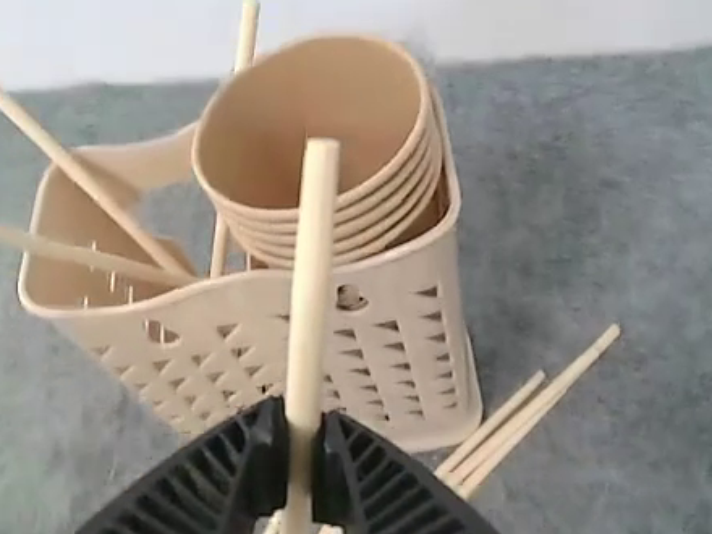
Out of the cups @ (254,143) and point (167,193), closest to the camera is the cups @ (254,143).
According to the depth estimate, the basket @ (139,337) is 25.2 cm from the camera.
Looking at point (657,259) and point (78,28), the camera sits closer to point (657,259).
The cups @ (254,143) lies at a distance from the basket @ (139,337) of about 8.0 cm.
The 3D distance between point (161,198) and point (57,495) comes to 19.7 cm.
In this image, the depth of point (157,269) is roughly 31.2 cm.
